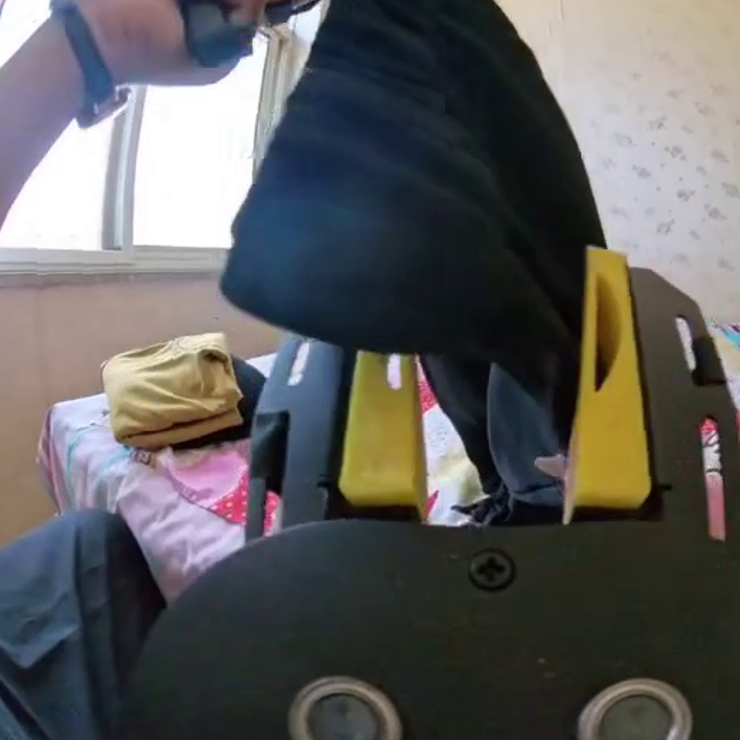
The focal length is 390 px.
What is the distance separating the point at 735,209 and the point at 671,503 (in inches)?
79.99

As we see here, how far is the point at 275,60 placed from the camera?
1871 millimetres

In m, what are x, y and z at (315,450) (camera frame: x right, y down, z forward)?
(-0.011, 0.015, 0.078)

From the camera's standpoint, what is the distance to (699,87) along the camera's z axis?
106.7cm

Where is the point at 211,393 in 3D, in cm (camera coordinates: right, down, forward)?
(-30.1, 5.4, 76.0)

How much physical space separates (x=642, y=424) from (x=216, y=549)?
56.5 cm

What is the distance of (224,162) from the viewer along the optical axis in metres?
1.830

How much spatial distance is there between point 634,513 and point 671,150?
2.032 metres

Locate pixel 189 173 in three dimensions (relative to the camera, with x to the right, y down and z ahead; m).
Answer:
(-0.909, -0.841, 1.680)

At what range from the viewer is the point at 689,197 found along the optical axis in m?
1.258

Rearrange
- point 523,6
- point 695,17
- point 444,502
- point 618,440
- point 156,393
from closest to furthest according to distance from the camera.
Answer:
point 618,440 → point 444,502 → point 156,393 → point 695,17 → point 523,6

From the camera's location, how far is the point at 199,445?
75.2cm

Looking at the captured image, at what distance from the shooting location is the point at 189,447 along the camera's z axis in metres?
0.745

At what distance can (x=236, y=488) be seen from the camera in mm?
624

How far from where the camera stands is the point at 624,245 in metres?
1.480

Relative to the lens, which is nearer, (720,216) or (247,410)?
(247,410)

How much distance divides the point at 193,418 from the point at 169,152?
57.24 inches

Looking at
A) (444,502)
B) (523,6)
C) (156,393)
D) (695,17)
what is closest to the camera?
(444,502)

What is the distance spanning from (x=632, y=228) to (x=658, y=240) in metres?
0.135

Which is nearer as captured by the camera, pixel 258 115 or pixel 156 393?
pixel 156 393

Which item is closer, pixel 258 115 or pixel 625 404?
pixel 625 404

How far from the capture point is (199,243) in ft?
5.936

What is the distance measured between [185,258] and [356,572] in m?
1.855
